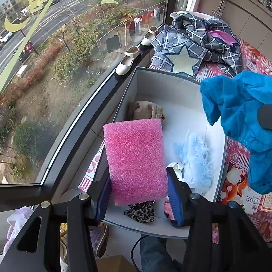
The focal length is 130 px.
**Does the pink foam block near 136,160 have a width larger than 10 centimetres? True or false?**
false

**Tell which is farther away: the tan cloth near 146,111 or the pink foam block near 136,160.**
the tan cloth

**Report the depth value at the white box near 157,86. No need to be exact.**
29 centimetres

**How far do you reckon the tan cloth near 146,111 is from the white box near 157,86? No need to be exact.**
8 centimetres

